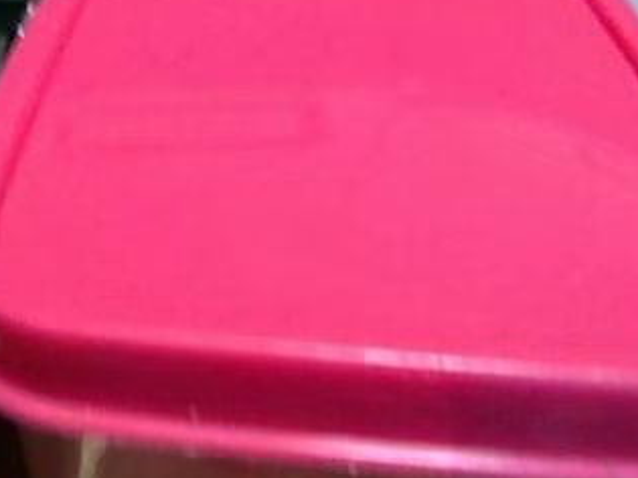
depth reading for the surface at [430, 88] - 7.4 centimetres.
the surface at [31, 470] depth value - 6.3 centimetres.
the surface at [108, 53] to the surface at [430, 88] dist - 2.9 centimetres.
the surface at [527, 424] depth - 5.6 centimetres.
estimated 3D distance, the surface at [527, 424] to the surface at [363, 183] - 2.1 centimetres.
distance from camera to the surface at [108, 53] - 7.0 centimetres.
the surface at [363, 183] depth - 6.4 centimetres.
